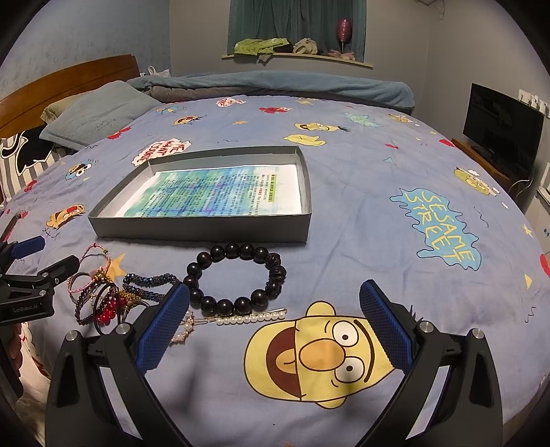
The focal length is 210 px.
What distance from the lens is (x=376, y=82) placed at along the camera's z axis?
91.7 centimetres

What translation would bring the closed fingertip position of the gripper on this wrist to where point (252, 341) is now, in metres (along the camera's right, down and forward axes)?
(-0.016, 0.052, 0.015)

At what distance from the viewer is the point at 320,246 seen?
0.695 feet

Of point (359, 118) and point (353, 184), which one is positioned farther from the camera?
point (359, 118)

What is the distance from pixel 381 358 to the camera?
0.125m

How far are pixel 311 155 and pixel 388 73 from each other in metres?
2.306

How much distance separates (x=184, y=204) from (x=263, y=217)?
0.490ft

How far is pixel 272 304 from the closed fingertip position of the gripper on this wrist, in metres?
0.047

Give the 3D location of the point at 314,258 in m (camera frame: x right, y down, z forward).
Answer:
(0.040, 0.031, 0.197)

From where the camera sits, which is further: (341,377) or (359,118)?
(359,118)

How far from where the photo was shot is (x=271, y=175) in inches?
12.95

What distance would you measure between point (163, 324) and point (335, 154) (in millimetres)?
409

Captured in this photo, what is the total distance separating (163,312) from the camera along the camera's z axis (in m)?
0.077

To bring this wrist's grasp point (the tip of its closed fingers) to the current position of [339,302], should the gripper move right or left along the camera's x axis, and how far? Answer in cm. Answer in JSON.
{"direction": "right", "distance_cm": 5.5}

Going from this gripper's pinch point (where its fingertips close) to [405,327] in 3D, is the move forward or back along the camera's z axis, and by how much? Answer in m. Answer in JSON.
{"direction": "back", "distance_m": 0.066}

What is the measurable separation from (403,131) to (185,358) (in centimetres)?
81.8

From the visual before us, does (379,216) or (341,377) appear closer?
(341,377)

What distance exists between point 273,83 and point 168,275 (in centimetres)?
119.1

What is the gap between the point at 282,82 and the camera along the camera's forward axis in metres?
1.004

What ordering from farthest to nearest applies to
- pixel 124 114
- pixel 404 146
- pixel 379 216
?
1. pixel 124 114
2. pixel 404 146
3. pixel 379 216

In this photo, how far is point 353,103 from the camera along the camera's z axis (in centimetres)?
96.0

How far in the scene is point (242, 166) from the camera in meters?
0.357

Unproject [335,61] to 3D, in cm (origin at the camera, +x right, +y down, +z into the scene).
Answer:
(67.0, -174.5, 167.7)

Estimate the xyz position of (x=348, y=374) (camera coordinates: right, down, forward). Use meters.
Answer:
(0.056, 0.110, 0.121)

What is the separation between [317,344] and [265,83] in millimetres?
1252

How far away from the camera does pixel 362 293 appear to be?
0.340 feet

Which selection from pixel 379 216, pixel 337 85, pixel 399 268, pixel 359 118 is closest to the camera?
pixel 399 268
